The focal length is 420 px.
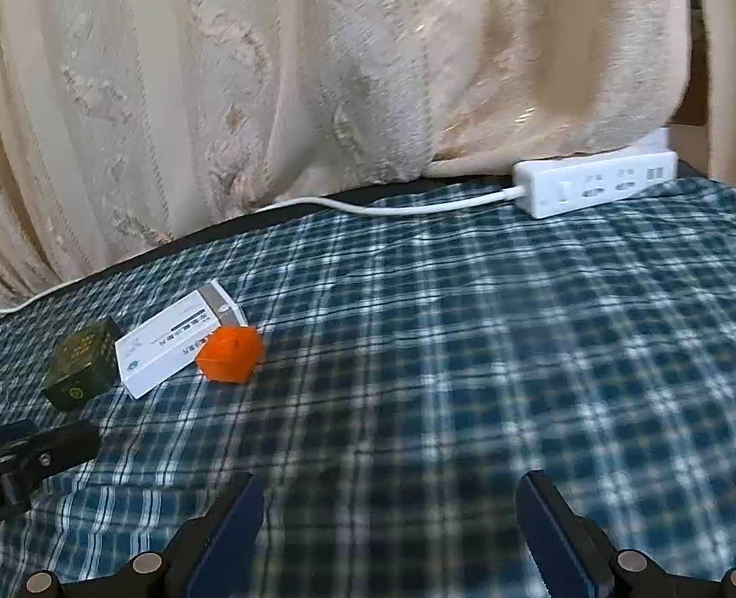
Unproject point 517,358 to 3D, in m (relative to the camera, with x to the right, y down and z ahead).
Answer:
(0.080, 0.030, 0.213)

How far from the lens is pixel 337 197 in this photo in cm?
44.9

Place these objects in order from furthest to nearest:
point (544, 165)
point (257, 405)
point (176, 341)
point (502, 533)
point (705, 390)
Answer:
point (544, 165) → point (176, 341) → point (257, 405) → point (705, 390) → point (502, 533)

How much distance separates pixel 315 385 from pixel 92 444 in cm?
12.7

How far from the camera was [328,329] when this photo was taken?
27.2 centimetres

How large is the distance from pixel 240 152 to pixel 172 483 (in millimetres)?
342

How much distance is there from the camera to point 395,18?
28.1cm

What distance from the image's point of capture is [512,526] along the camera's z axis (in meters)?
0.140

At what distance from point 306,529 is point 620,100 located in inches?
13.97

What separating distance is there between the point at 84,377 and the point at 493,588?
30.8 cm

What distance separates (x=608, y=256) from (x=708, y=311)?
0.086m

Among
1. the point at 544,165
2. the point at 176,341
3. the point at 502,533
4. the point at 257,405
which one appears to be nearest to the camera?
the point at 502,533

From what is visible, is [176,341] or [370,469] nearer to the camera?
[370,469]

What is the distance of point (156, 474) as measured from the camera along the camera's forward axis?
0.665ft

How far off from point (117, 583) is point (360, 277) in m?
0.269

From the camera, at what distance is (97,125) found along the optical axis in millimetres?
381

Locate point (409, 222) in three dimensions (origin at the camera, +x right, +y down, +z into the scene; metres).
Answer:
(0.037, -0.069, 0.371)

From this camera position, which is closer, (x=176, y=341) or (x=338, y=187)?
(x=176, y=341)

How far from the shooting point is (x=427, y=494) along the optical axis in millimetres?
161

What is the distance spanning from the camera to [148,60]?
1.168ft

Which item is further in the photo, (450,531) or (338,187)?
(338,187)

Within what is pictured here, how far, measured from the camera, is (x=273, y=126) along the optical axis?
39.4 centimetres

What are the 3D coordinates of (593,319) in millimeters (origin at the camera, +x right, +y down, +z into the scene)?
(132, 8, 222)
